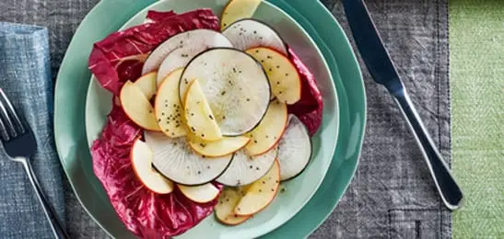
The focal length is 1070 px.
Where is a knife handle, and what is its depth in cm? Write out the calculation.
Pixel: (430, 154)
Edge pixels: (399, 91), (457, 208)
Size in the image = √((457 − 399)² + (208 − 91)²) = 131 px
True size ≈ 11.0 cm
Distance = focal length × true size ÷ size in the image = 1070 × 11.0 ÷ 131 = 89.8 cm
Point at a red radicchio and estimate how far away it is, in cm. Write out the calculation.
Pixel: (138, 45)
Edge pixels: (92, 73), (210, 9)
Size in the image = √((210 − 92)² + (73 − 9)²) = 134 px
True size ≈ 10.7 cm
Distance = focal length × true size ÷ size in the image = 1070 × 10.7 ÷ 134 = 85.4 cm
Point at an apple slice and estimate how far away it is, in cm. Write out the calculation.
Pixel: (169, 107)
Edge pixels: (169, 73), (171, 137)
Size in the image = √((171 − 169)² + (137 − 73)²) = 64 px
True size ≈ 5.0 cm
Distance = focal length × true size ÷ size in the image = 1070 × 5.0 ÷ 64 = 83.6 cm
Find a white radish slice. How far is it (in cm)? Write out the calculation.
Pixel: (229, 87)
Edge pixels: (201, 53), (259, 121)
Size in the image = √((259 − 201)² + (121 − 53)²) = 89 px
True size ≈ 7.1 cm
Distance = focal length × true size ÷ size in the image = 1070 × 7.1 ÷ 89 = 85.4 cm
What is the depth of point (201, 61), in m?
0.839
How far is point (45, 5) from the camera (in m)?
0.898
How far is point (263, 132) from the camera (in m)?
0.853
